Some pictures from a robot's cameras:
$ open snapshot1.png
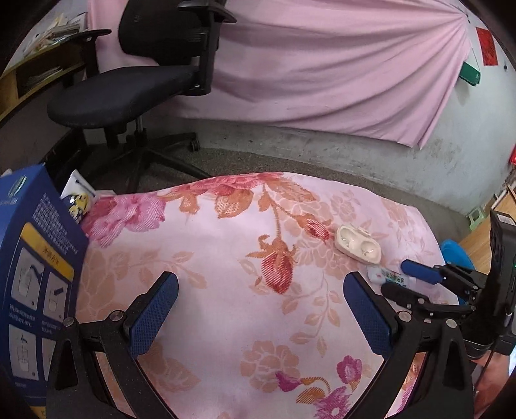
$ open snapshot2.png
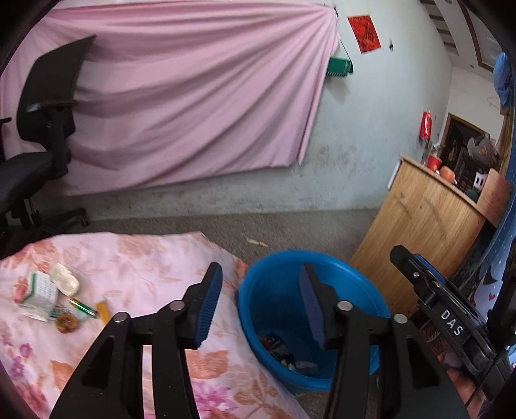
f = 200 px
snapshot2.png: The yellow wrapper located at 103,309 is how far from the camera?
15.2 centimetres

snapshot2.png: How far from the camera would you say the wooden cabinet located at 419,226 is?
53.3 centimetres

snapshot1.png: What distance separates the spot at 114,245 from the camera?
11.6 centimetres

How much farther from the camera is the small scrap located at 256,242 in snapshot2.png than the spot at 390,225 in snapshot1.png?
90.1 centimetres

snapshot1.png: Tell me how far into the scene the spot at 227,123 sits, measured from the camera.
91.5 centimetres

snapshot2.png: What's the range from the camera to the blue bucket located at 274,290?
38.2 centimetres

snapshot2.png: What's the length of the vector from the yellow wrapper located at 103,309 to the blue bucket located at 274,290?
31.2 centimetres

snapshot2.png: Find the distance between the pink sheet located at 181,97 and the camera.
72.3 centimetres

